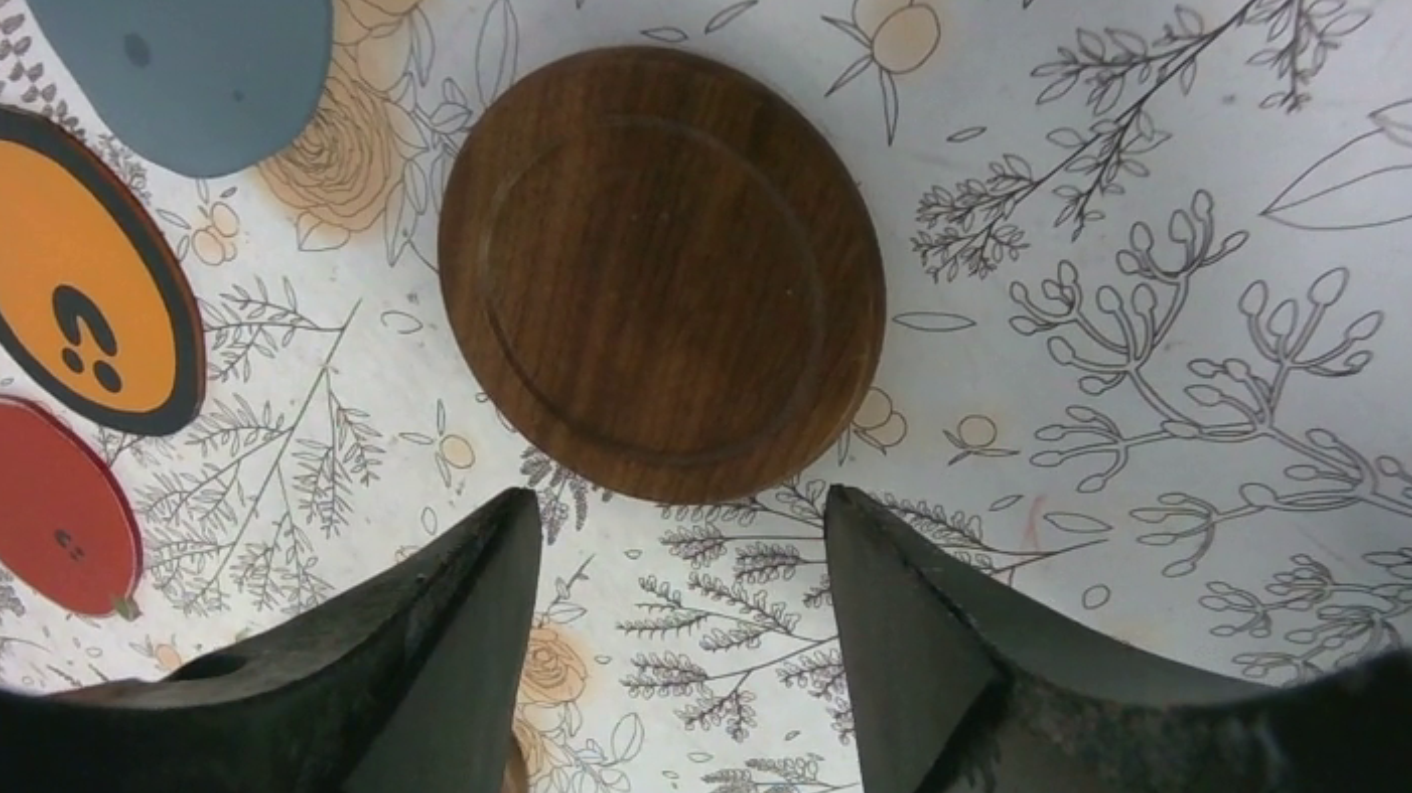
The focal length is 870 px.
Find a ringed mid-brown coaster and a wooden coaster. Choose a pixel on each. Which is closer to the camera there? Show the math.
Ringed mid-brown coaster: at (663, 286), depth ≈ 16.4 cm
Wooden coaster: at (65, 260), depth ≈ 22.3 cm
Comparison: 16.4 < 22.3
Closer to the camera: ringed mid-brown coaster
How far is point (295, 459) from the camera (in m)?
0.230
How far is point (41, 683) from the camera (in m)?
0.343
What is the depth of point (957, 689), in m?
0.078
